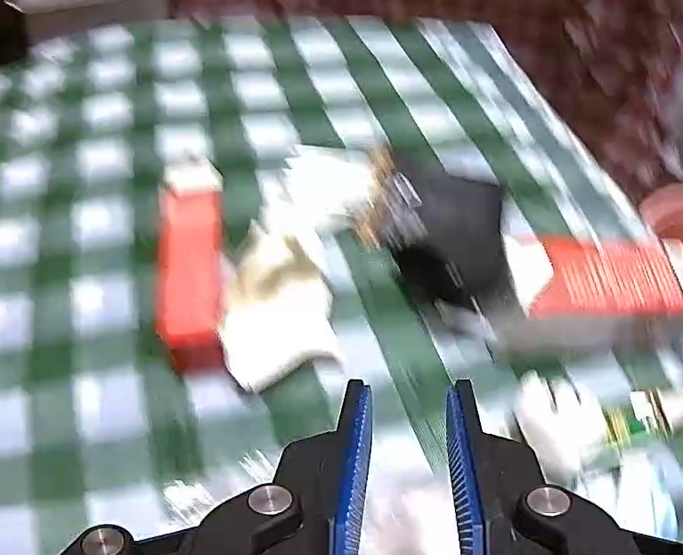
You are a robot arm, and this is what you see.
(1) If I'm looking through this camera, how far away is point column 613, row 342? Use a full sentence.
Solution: The camera is separated from point column 613, row 342 by 26.0 centimeters.
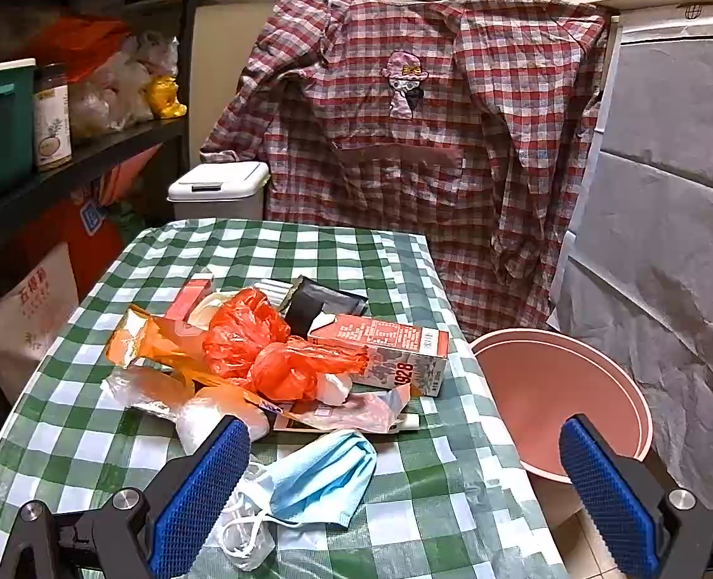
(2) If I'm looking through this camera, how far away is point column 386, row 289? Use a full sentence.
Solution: The camera is separated from point column 386, row 289 by 48.9 centimeters.
